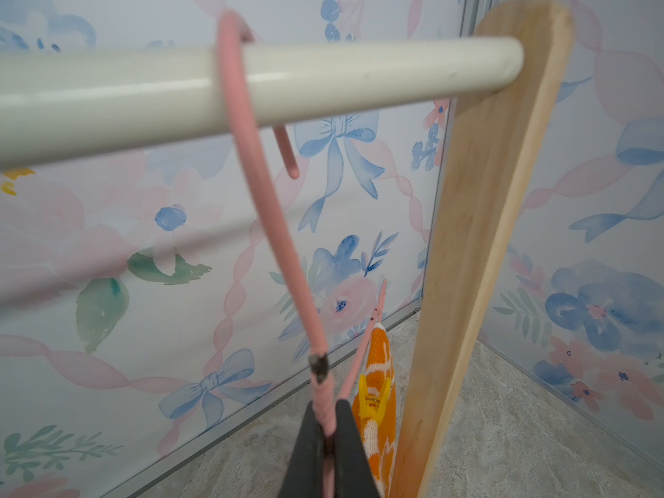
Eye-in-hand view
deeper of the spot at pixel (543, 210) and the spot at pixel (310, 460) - The spot at pixel (543, 210)
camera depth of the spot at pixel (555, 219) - 0.43 m
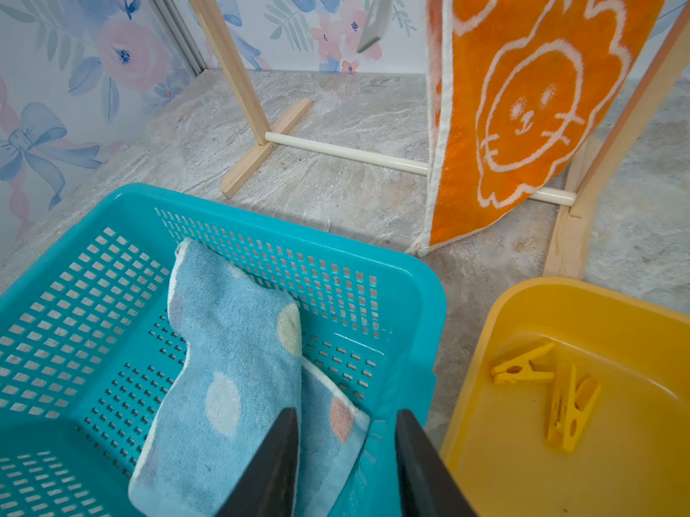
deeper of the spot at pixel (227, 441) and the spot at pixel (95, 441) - The spot at pixel (95, 441)
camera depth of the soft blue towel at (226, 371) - 0.22 m
